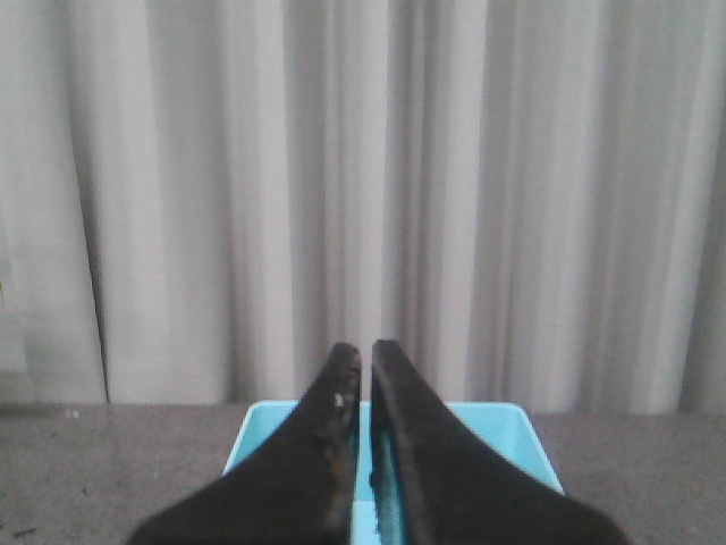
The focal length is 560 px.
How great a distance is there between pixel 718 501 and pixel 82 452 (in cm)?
64.1

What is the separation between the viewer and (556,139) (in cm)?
63.3

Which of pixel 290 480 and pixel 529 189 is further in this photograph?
pixel 529 189

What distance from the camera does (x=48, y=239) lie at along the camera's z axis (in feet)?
2.043

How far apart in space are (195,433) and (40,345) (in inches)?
8.43

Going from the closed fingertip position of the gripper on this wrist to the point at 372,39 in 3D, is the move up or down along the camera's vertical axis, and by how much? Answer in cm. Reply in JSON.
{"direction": "up", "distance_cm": 25.6}

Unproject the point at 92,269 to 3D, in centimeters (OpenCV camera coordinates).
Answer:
(-31.1, 2.2, 64.5)

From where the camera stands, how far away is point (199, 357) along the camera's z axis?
0.669 metres

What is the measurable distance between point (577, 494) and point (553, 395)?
0.152 m

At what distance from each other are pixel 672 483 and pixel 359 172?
17.89 inches

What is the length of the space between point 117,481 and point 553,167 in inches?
22.27

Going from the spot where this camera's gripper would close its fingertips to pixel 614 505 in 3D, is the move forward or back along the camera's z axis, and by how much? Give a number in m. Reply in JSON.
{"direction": "forward", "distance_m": 0.416}

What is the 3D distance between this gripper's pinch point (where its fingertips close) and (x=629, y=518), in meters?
0.515

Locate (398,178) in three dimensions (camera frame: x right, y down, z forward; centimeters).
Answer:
(3.9, -8.0, 63.1)

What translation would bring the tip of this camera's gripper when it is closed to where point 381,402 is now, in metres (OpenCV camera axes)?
(0.003, -0.008, -0.025)

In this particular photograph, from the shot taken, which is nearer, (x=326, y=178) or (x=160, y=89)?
(x=160, y=89)

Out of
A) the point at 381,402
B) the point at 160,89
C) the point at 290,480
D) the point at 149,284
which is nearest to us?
the point at 290,480

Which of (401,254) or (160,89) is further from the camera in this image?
(401,254)

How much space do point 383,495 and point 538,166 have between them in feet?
1.976

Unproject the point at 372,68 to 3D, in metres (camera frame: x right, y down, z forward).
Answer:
(0.009, -0.195, 0.602)

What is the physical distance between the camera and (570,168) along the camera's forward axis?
629 mm

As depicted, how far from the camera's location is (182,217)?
62.0cm

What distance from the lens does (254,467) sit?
0.067 metres

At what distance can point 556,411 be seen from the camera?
2.268ft

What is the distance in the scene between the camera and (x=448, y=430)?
77 mm

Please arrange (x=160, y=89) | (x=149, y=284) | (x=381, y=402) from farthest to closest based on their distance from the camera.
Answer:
(x=149, y=284)
(x=160, y=89)
(x=381, y=402)

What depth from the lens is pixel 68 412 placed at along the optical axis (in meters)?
0.670
